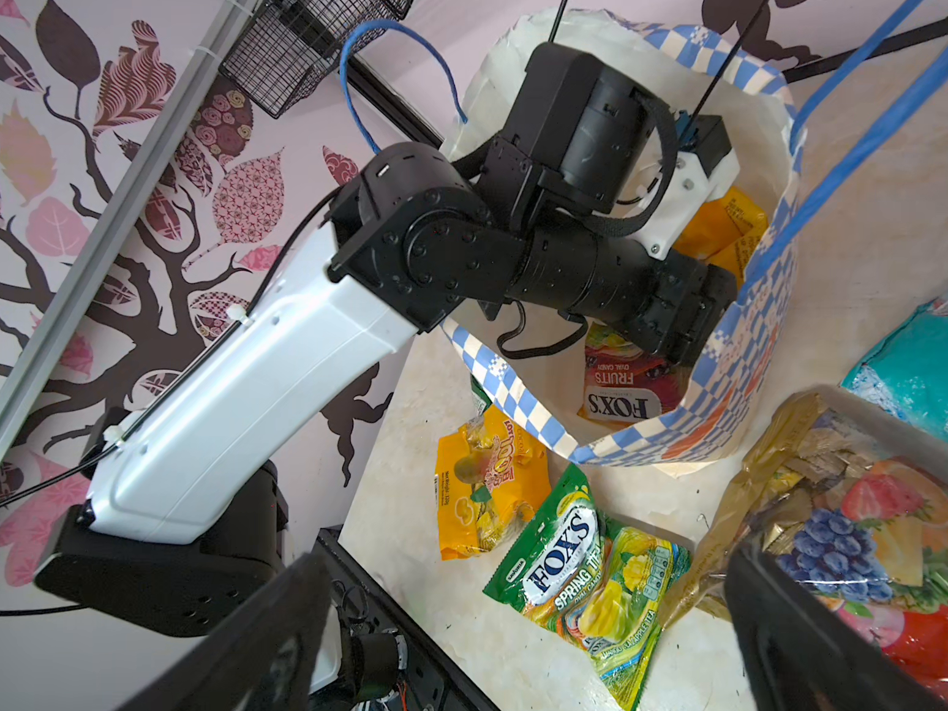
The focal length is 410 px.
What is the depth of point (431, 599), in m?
0.540
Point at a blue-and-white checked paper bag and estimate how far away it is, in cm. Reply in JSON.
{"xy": [672, 59], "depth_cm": 28.4}
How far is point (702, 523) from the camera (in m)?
0.380
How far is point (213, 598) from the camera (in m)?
0.254
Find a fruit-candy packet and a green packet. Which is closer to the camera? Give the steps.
Fruit-candy packet: pixel (492, 459), depth ≈ 48.0 cm
Green packet: pixel (586, 574), depth ≈ 39.0 cm
Comparison: 39.0 < 48.0
Answer: green packet
